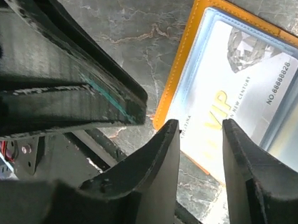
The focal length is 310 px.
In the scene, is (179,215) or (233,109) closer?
(233,109)

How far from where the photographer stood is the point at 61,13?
0.171m

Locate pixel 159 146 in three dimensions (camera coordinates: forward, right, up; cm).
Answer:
(10.6, 0.4, -1.2)

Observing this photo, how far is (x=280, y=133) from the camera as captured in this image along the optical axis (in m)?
0.160

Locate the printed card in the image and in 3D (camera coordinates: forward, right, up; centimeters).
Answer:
(238, 96), at (17.0, 5.1, 0.9)

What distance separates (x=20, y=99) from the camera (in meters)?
0.168

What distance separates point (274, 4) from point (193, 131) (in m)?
0.092

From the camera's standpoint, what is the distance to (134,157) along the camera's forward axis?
9.9 cm

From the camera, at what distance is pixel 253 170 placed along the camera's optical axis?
8.1 centimetres

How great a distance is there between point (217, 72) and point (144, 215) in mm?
129

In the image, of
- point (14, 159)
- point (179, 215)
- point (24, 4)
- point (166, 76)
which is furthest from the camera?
point (14, 159)

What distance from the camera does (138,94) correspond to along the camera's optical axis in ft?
0.595

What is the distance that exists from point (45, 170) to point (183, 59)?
232 mm

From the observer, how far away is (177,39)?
20.5 cm

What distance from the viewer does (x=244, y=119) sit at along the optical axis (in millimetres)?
170

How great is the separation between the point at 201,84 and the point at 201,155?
0.046 meters

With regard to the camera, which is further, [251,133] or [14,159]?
[14,159]

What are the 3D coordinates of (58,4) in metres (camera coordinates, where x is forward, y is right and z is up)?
(0.176, -0.049, 0.059)
